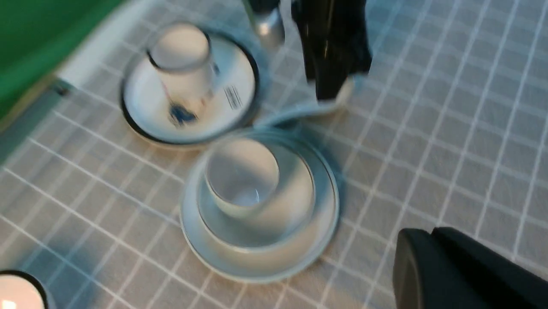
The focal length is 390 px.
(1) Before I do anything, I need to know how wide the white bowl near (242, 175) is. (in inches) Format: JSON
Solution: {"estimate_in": 2.8}
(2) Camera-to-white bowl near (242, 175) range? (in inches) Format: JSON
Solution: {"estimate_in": 16.1}
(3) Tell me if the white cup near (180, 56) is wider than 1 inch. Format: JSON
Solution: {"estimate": true}
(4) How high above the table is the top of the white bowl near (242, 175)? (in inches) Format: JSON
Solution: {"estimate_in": 3.6}
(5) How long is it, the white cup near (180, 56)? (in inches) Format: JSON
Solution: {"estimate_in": 4.6}
